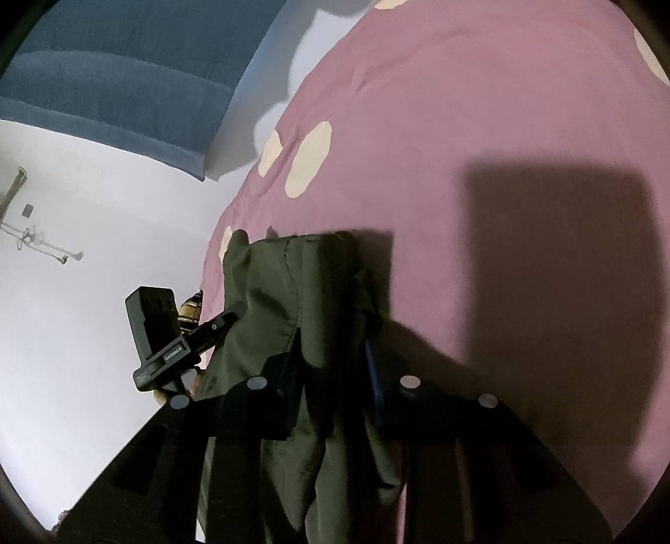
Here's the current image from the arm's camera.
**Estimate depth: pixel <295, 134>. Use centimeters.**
28.6

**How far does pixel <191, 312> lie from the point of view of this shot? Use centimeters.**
82.2

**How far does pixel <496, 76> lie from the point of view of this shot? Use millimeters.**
70

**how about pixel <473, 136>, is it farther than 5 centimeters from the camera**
Yes

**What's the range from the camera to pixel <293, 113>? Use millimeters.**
313

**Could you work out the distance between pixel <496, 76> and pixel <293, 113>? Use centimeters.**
31.0

